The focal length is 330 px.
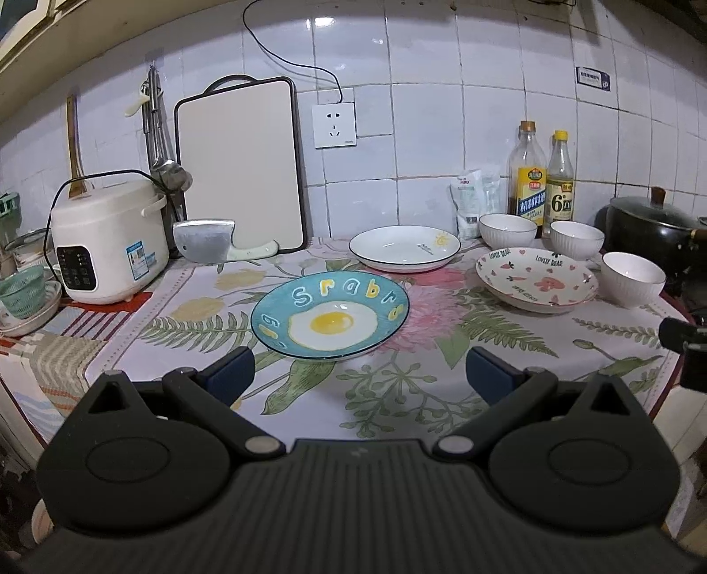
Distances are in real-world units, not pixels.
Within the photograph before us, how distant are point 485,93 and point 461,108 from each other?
0.227 ft

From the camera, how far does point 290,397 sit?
0.32 m

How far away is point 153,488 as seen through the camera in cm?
4.1

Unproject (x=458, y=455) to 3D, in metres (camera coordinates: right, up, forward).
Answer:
(0.020, -0.036, 0.057)

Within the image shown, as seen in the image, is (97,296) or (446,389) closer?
(446,389)

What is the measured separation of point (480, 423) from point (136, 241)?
0.66 meters

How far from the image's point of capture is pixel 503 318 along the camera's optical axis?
416mm

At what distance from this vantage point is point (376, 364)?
0.36m

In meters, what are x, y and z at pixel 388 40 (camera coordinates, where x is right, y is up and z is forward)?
(0.067, 0.488, 0.563)

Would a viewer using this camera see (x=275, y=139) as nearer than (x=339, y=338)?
No

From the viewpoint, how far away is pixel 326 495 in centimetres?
4.7

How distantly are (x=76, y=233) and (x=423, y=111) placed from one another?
72.9 centimetres

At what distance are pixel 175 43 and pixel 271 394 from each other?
2.537 ft

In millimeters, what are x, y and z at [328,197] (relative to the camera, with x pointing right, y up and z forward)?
(-61, 169, 713)

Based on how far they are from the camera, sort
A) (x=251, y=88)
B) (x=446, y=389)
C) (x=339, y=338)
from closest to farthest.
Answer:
(x=446, y=389)
(x=339, y=338)
(x=251, y=88)

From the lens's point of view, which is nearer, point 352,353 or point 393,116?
point 352,353

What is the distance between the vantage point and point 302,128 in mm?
646

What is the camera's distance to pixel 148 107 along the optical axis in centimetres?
57.6

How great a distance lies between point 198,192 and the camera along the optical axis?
2.163 ft

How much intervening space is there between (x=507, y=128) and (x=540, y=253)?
12.22 inches

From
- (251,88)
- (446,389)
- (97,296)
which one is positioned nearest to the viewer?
(446,389)

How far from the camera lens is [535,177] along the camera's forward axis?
620mm

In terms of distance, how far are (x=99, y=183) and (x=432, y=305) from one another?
0.88m
